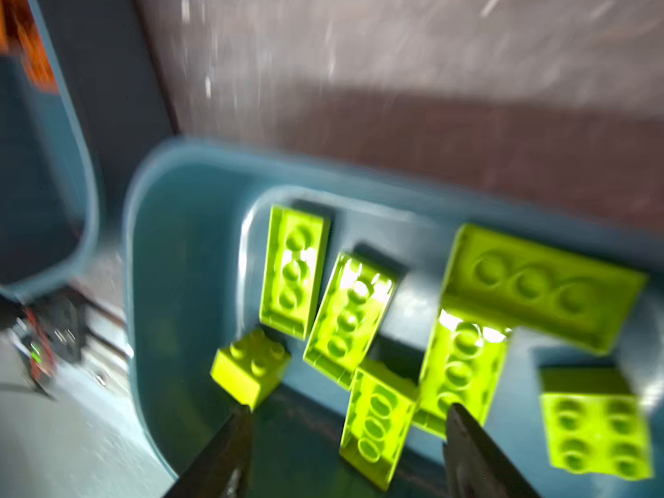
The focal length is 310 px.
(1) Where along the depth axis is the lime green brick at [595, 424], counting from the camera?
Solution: It's about 121 millimeters away.
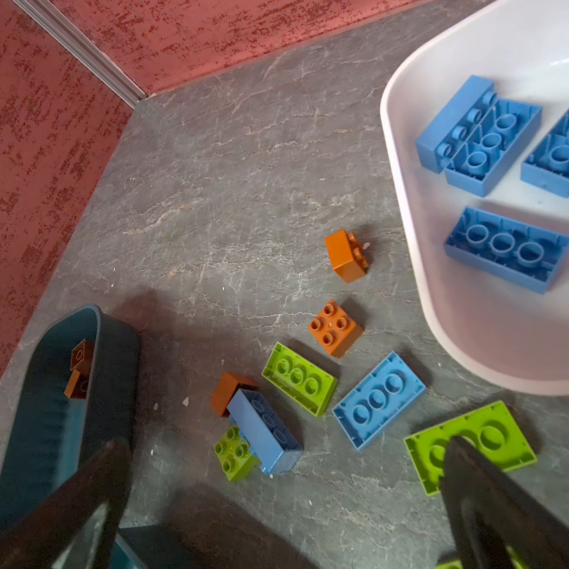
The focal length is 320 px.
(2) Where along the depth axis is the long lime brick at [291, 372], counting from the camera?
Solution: It's about 273 millimeters away.
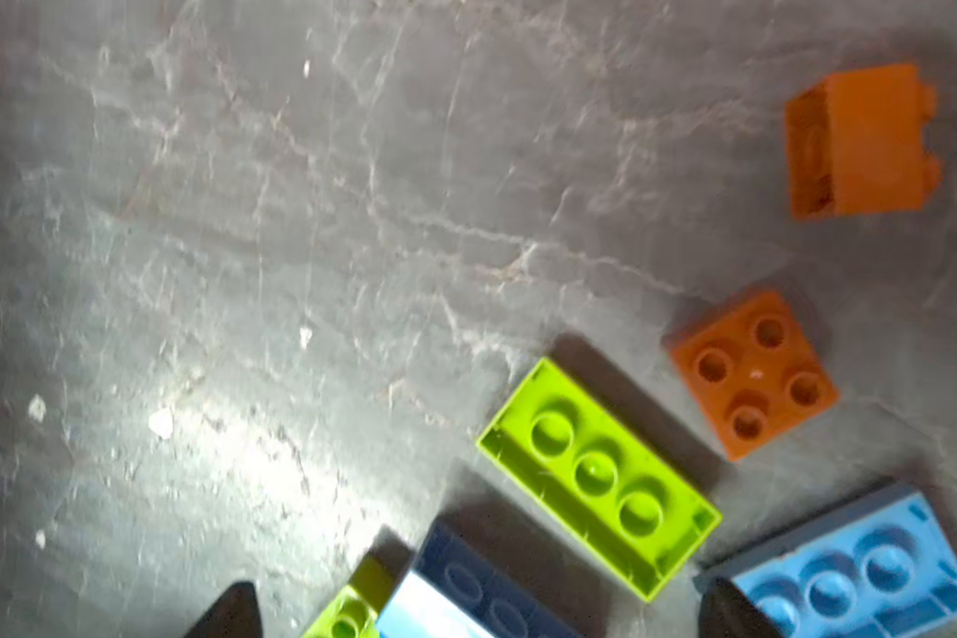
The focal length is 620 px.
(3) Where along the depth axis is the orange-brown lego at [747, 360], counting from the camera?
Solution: It's about 162 millimeters away.
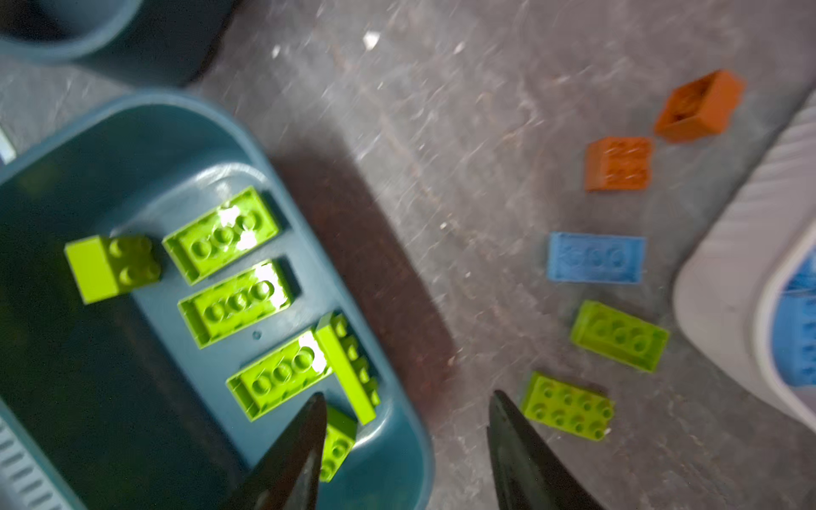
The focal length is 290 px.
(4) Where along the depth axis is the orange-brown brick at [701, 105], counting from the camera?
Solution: It's about 181 millimeters away.
